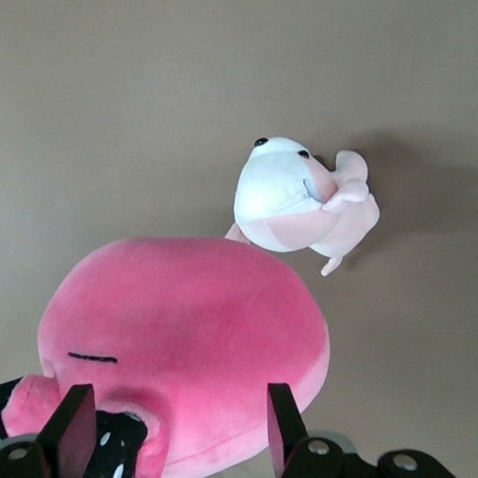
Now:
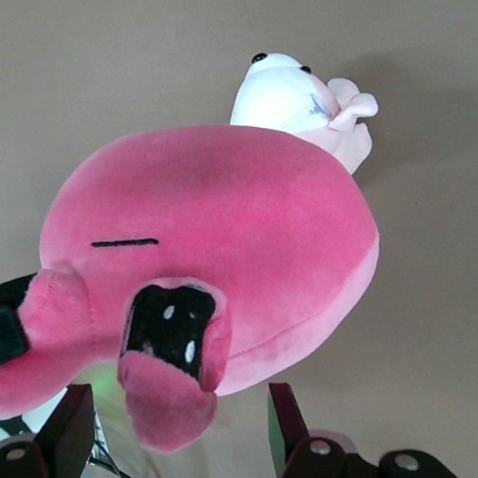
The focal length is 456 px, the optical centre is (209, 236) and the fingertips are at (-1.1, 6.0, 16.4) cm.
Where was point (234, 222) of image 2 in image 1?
[179, 348]
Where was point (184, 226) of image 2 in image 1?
[139, 349]
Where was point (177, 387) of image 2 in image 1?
out of view
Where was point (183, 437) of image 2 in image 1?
out of view
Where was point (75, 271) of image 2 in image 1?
[55, 375]
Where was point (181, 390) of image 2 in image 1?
out of view
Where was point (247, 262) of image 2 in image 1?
[187, 385]
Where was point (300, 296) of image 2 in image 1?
[235, 414]
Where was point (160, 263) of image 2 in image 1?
[116, 380]
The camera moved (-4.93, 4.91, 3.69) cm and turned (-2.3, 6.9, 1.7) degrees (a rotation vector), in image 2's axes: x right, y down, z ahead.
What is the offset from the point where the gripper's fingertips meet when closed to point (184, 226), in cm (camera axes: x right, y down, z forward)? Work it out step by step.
Match in image 1: (139, 349)
Lens distortion: small
With the camera's turn undone = (139, 349) rotated by (2.3, -6.9, -1.7) degrees = (86, 335)
Shift in y = 335 - 226 = 109 px
Pixels from centre = 335 - 236 = 99 px
Depth = (focal length * move down - pixels from centre * move ahead) / shift = (456 * 4.91 - 99 * 3.69) / 109 = (2238.96 - 365.31) / 109 = 1873.65 / 109 = 17.2 cm
Right of the camera = (x - centre x) * depth / focal length = (184 - 209) * 17.2 / 456 = -0.9 cm
Down from the camera = (y - centre y) * depth / focal length = (226 - 236) * 17.2 / 456 = -0.4 cm
From the fingertips = (right, down, depth) - fingertips = (-0.9, -0.4, 17.2) - (-1.1, 6.0, 16.4) = (0.2, -6.4, 0.8) cm
Between the fingers? no
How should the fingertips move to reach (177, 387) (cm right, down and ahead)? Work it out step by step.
Match in image 1: out of view, so can't triangulate
Depth by eye ~ 14.4 cm
Right of the camera = (x - centre x) * depth / focal length = (177 - 209) * 14.4 / 456 = -1.0 cm
Down from the camera = (y - centre y) * depth / focal length = (387 - 236) * 14.4 / 456 = 4.8 cm
From the fingertips = (right, down, depth) - fingertips = (-1.0, 4.8, 14.4) - (-1.1, 6.0, 16.4) = (0.1, -1.2, -2.0) cm
Between the fingers? maybe
